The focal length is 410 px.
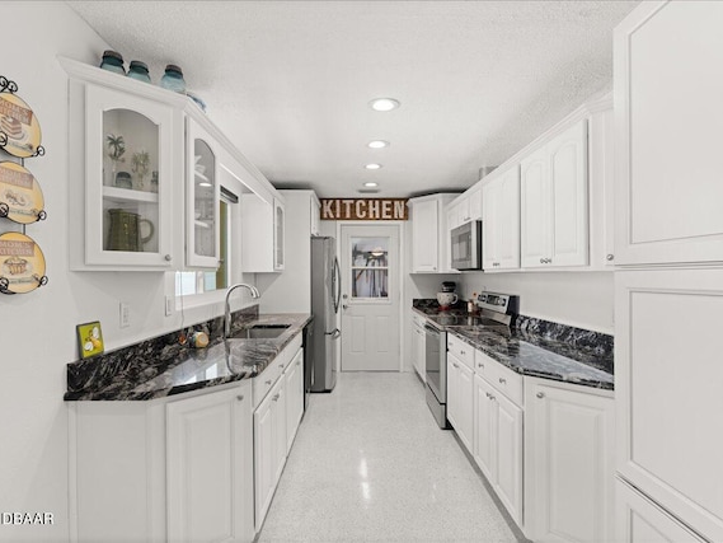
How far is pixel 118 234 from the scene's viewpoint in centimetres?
165

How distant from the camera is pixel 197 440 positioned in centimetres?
167

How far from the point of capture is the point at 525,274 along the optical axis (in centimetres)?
355

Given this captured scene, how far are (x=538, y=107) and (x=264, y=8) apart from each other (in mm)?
1711

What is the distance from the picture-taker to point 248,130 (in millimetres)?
2829

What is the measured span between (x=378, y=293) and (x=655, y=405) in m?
4.64

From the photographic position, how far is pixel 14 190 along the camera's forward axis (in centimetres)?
128

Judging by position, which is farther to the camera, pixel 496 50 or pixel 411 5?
pixel 496 50

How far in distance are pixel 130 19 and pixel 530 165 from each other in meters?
2.26

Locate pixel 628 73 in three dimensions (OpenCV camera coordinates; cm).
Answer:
(73, -54, 113)

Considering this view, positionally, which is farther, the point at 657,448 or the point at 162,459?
the point at 162,459

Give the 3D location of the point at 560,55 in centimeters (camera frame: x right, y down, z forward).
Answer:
(91, -98, 187)

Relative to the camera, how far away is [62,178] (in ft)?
4.99

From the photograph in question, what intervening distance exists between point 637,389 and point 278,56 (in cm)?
187

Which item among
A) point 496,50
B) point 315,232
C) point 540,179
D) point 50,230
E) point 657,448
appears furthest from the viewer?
point 315,232

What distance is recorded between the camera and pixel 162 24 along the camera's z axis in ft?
5.38

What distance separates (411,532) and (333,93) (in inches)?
93.3

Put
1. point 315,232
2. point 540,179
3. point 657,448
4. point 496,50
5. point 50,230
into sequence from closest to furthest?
point 657,448 < point 50,230 < point 496,50 < point 540,179 < point 315,232

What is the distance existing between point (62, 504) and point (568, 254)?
2506mm

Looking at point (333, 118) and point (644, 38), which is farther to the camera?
point (333, 118)

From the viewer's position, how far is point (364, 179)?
4.38 metres

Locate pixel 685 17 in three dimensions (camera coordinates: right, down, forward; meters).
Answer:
(0.73, -0.57, 0.93)

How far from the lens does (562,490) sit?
184cm
